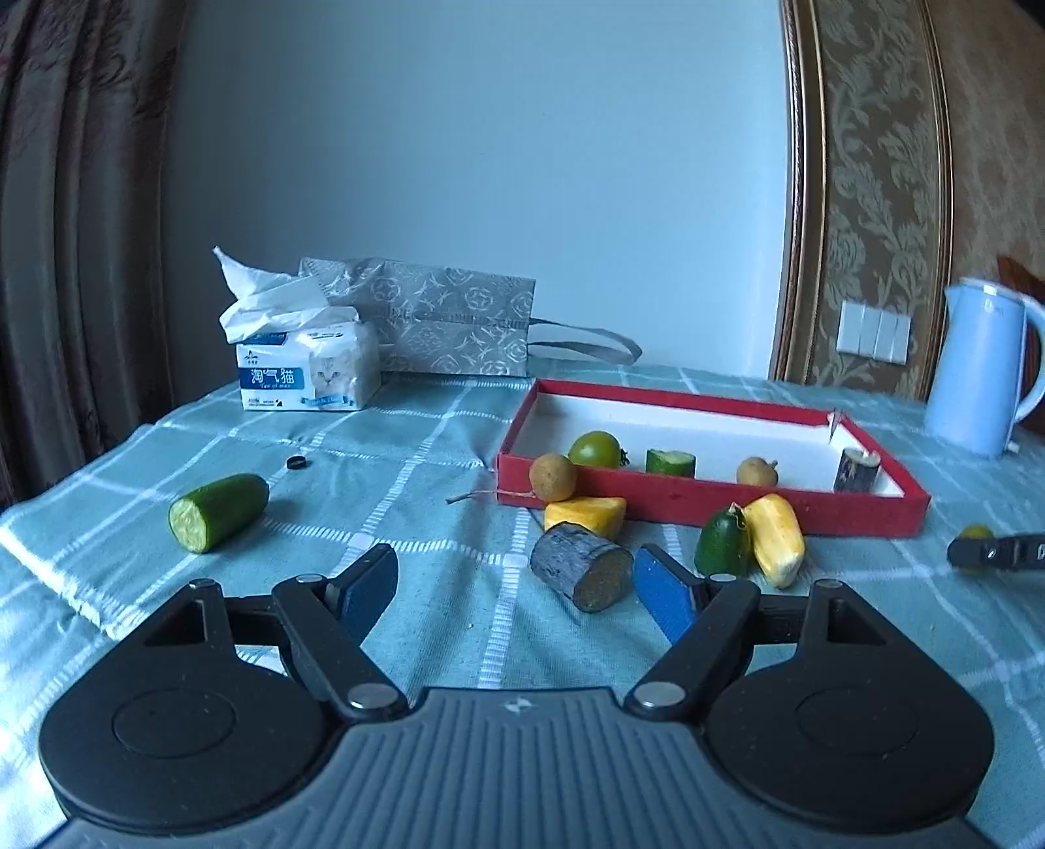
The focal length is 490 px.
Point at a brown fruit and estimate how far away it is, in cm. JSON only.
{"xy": [553, 477], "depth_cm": 26.3}
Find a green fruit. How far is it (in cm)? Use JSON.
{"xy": [722, 549], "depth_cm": 23.0}
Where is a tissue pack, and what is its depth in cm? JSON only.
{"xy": [305, 371], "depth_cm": 42.4}
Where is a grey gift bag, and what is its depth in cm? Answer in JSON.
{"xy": [450, 333], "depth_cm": 54.9}
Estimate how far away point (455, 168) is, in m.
0.756
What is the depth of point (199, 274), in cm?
84.2
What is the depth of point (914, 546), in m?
0.257
